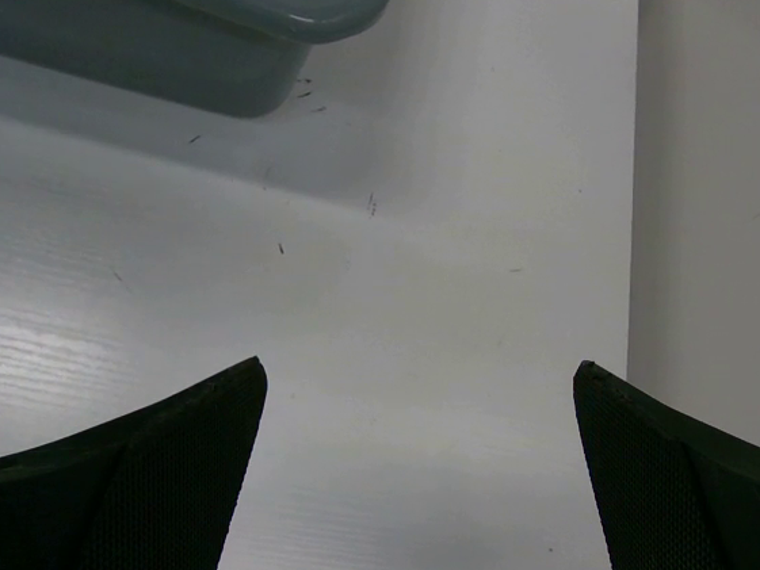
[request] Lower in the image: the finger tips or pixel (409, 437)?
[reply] Pixel (409, 437).
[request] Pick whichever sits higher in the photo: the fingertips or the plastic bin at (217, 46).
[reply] The plastic bin at (217, 46).
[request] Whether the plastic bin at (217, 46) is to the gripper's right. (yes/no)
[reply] No.
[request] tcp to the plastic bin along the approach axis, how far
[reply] Around 194 mm.
